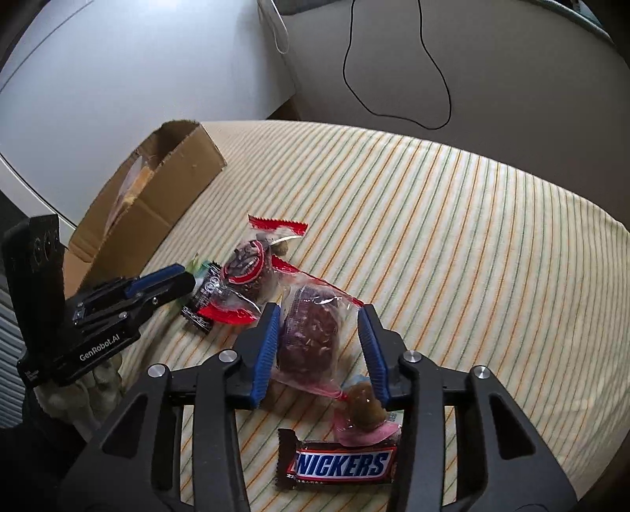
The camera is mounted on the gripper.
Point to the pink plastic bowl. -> Not in frame
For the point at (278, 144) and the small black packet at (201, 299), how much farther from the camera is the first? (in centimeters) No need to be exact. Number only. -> 8
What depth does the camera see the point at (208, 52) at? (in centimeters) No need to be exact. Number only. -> 34
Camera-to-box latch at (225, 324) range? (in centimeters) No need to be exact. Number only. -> Not in the image
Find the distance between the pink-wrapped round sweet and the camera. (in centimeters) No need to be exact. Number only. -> 10
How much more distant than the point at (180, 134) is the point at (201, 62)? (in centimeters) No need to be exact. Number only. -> 7
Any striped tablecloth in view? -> Yes
